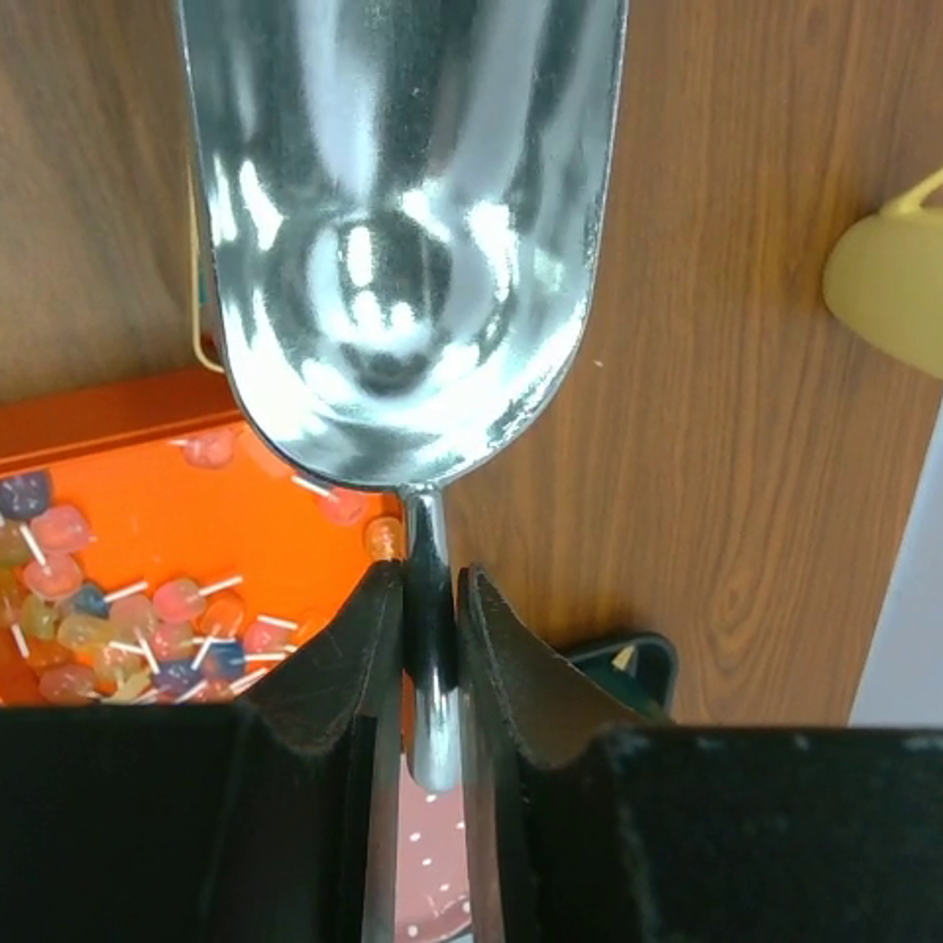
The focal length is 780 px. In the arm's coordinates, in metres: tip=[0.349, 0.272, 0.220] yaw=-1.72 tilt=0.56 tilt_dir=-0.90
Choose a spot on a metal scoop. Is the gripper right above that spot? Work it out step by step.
Metal scoop: pixel (403, 156)
Going straight down, the gripper lands at: (239, 317)
Offset right in the image ≈ -0.008 m (as if seen from straight overhead; perspective puts the point's pixel right of the landing spot)
Offset up in the image ≈ 0.077 m
Image right, in the arm's axes = (cos(yaw), sin(yaw)) = (cos(-1.72), sin(-1.72)) = (-0.149, -0.989)
Image up, in the arm's axes = (-sin(yaw), cos(yaw)) = (0.989, -0.149)
Move = offset right × image right + offset up × image up = -0.008 × (-0.149, -0.989) + 0.077 × (0.989, -0.149) = (0.077, -0.004) m
Goal = tip + move = (0.349, 0.272) + (0.077, -0.004) = (0.426, 0.268) m
Length of the move = √(0.077² + (-0.004)²) = 0.077 m
Lined up (within 0.02 m)? 0.077 ≥ 0.02, so no
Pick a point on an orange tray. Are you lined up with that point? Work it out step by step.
Orange tray: pixel (167, 519)
Going straight down, the gripper lands at: (239, 317)
Offset right in the image ≈ -0.042 m
Offset up in the image ≈ -0.086 m
Image right, in the arm's axes = (cos(yaw), sin(yaw)) = (cos(-1.72), sin(-1.72)) = (-0.149, -0.989)
Image up, in the arm's axes = (-sin(yaw), cos(yaw)) = (0.989, -0.149)
Move = offset right × image right + offset up × image up = -0.042 × (-0.149, -0.989) + (-0.086) × (0.989, -0.149) = (-0.079, 0.054) m
Goal = tip + move = (0.349, 0.272) + (-0.079, 0.054) = (0.270, 0.326) m
Length of the move = √((-0.079)² + 0.054²) = 0.096 m
Lined up (within 0.02 m)? 0.096 ≥ 0.02, so no
